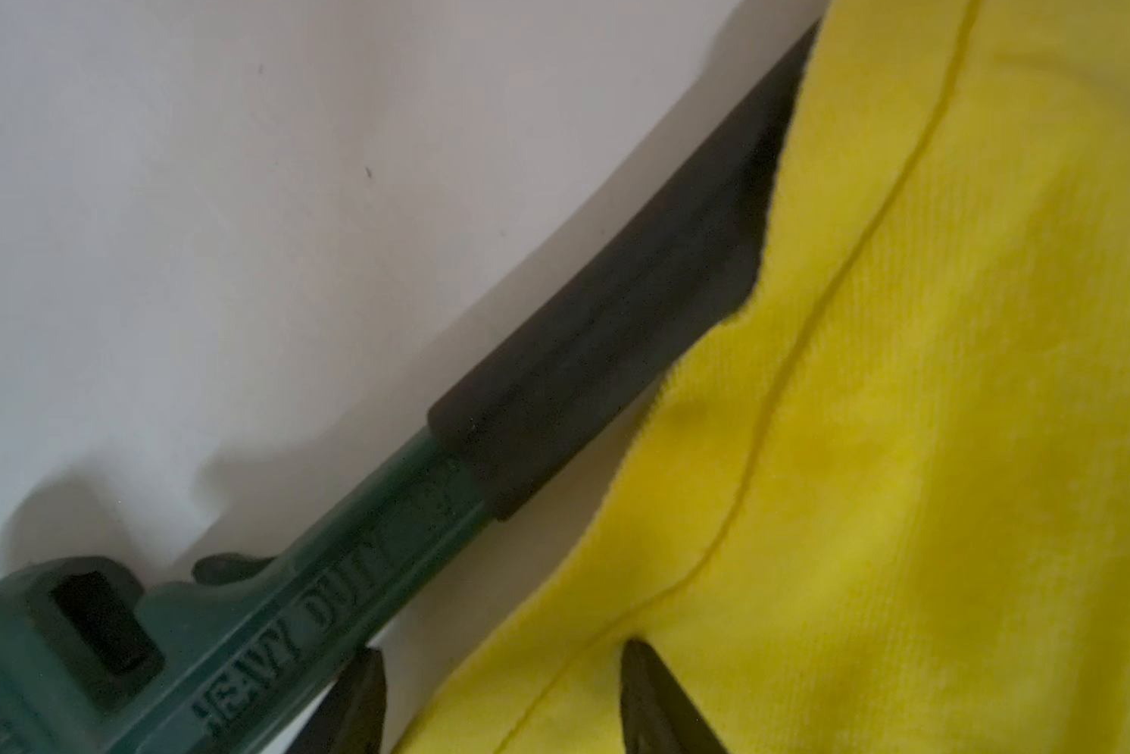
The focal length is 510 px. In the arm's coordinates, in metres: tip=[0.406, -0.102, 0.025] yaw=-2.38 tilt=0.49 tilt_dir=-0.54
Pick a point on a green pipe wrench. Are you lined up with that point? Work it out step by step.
Green pipe wrench: at (307, 619)
Where the gripper would land: (497, 674)
Offset right in the image ~ -0.035 m
Offset up in the image ~ 0.010 m
Image right, in the arm's axes = (cos(yaw), sin(yaw)) = (cos(-2.38), sin(-2.38)) = (-0.724, -0.690)
Image up, in the arm's axes = (-sin(yaw), cos(yaw)) = (0.690, -0.724)
Move = offset right * image right + offset up * image up = -0.035 * (-0.724, -0.690) + 0.010 * (0.690, -0.724) = (0.032, 0.017) m
New position = tip + move = (0.406, -0.102) + (0.032, 0.017) = (0.438, -0.085) m
Distance to move = sqrt(0.032**2 + 0.017**2) = 0.036 m
Lined up (within 0.02 m)? 0.036 >= 0.02, so no
